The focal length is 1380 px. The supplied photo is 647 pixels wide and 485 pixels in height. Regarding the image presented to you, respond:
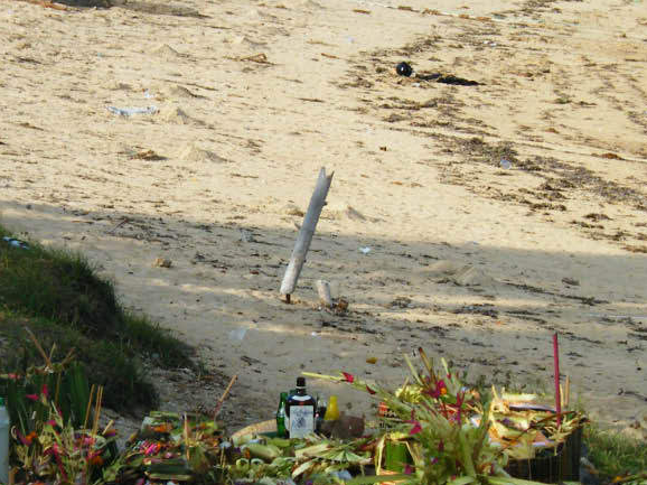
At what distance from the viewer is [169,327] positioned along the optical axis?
9.08 m

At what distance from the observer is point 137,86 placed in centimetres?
1553

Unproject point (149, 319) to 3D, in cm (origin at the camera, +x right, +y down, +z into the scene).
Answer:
(-115, 51, 910)

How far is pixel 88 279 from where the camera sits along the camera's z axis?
345 inches

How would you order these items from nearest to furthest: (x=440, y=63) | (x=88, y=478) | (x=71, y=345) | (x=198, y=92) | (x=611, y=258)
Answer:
(x=88, y=478)
(x=71, y=345)
(x=611, y=258)
(x=198, y=92)
(x=440, y=63)

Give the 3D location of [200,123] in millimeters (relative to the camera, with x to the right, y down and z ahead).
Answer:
(-1286, -1245, 14415)

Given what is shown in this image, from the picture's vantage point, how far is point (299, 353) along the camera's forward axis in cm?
894

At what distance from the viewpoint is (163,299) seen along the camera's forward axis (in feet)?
31.4

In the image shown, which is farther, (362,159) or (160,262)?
(362,159)

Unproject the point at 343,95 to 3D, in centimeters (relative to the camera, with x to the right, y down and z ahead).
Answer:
(23, -178, 1675)

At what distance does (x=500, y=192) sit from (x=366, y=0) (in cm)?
1133

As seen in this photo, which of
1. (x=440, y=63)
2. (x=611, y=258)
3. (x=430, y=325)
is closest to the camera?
(x=430, y=325)

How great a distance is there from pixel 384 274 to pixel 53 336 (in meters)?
3.80

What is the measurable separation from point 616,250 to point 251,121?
4.45 meters

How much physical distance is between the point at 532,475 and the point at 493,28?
1831 cm

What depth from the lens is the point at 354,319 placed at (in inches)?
382

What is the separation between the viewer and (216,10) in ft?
68.8

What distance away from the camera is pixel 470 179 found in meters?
13.9

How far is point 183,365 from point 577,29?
671 inches

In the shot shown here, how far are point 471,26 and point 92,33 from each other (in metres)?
7.56

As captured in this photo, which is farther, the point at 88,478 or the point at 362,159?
the point at 362,159

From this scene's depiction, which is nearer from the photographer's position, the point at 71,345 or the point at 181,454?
the point at 181,454

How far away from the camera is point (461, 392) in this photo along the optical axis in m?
5.62
